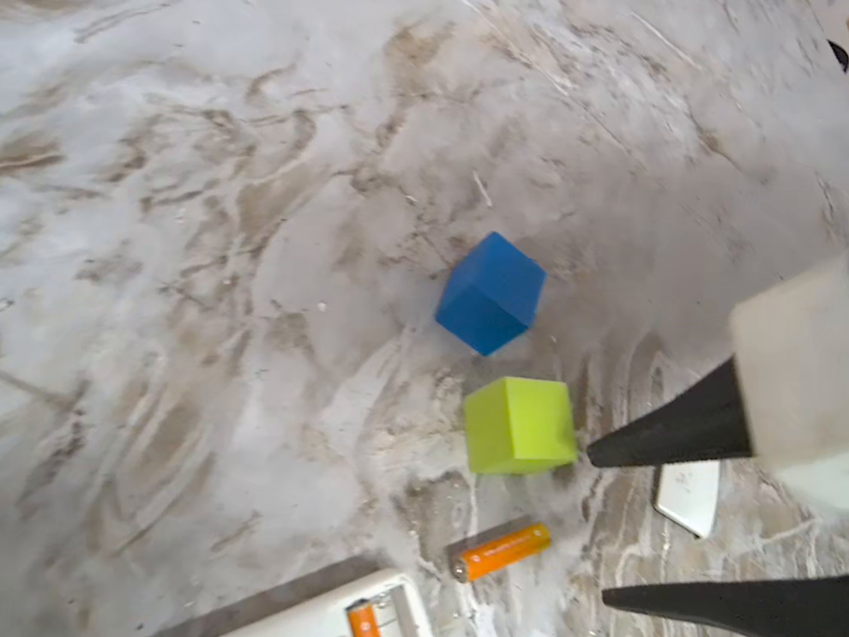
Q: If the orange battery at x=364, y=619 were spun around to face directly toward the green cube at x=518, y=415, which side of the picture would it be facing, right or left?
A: right
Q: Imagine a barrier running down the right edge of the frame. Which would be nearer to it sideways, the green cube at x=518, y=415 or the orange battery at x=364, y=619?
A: the green cube
